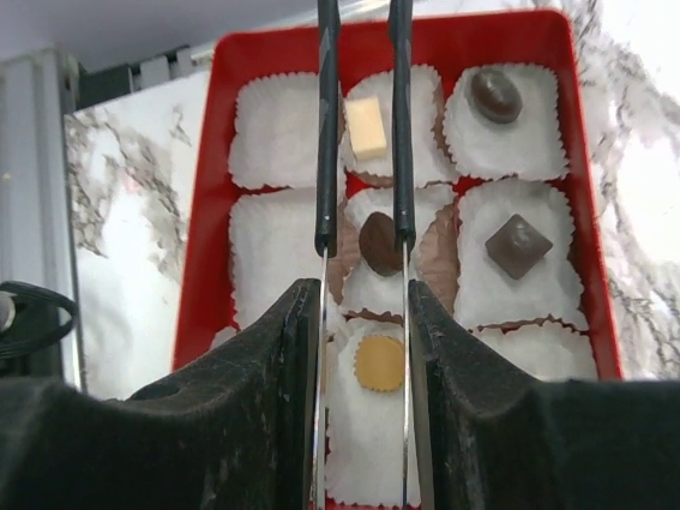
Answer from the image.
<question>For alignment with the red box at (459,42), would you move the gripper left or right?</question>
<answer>right</answer>
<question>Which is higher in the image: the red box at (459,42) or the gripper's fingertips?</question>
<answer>the red box at (459,42)</answer>
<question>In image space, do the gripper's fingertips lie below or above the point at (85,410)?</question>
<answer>above</answer>
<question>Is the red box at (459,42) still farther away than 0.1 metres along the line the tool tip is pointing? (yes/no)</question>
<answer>yes</answer>
